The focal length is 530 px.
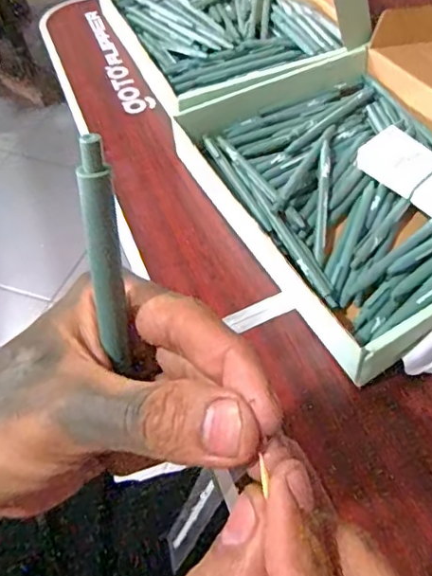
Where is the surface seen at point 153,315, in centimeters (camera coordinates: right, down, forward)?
(-2.1, 0.8, 19.6)

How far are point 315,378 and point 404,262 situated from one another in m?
0.120

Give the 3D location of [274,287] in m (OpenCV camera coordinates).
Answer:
(0.051, -0.003, 0.456)

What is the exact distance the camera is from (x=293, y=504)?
15.3cm

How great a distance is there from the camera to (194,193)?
521 millimetres

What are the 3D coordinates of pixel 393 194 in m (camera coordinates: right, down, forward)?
(0.168, -0.088, 0.476)

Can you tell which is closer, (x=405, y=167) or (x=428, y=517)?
(x=428, y=517)

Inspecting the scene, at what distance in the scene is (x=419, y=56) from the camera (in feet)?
1.884

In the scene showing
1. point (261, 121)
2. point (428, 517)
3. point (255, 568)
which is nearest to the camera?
point (255, 568)

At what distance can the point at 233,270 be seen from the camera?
483 millimetres

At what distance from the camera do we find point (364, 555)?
0.510 feet

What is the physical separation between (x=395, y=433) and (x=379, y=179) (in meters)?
0.220

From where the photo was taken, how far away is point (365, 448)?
396 millimetres

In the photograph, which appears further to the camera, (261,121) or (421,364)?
(261,121)

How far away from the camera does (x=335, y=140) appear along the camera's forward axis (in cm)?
51.7

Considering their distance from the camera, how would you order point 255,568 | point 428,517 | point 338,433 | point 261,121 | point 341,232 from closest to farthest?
1. point 255,568
2. point 428,517
3. point 338,433
4. point 341,232
5. point 261,121

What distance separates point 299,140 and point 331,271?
0.155 meters

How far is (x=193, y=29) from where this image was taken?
0.616 m

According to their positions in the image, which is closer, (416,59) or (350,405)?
(350,405)

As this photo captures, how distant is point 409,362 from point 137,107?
409 mm

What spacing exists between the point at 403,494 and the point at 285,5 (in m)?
0.572

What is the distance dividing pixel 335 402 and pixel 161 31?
47.7 cm

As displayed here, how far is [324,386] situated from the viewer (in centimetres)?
41.7
